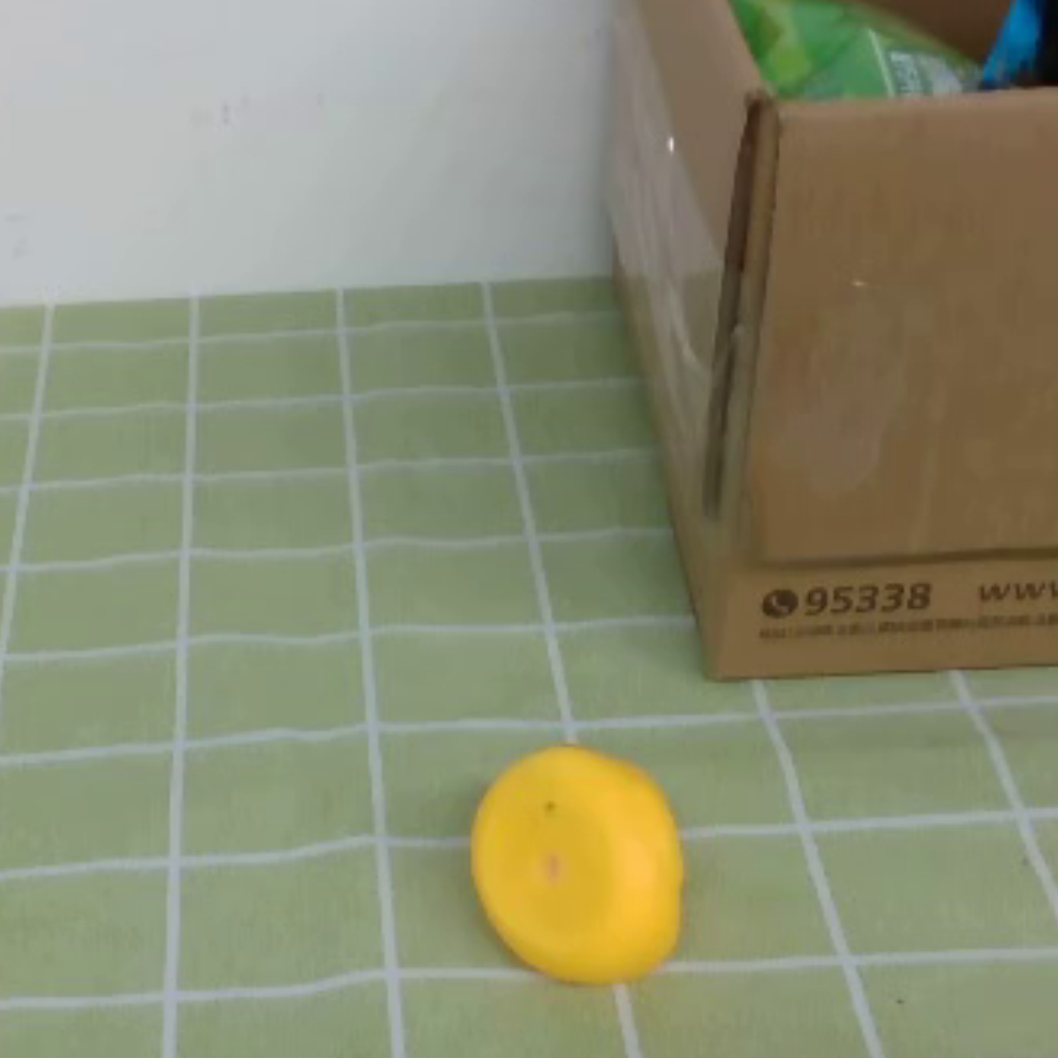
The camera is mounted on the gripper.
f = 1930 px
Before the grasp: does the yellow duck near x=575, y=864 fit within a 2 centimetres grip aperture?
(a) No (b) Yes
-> a
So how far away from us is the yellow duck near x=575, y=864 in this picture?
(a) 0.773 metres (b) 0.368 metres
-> b
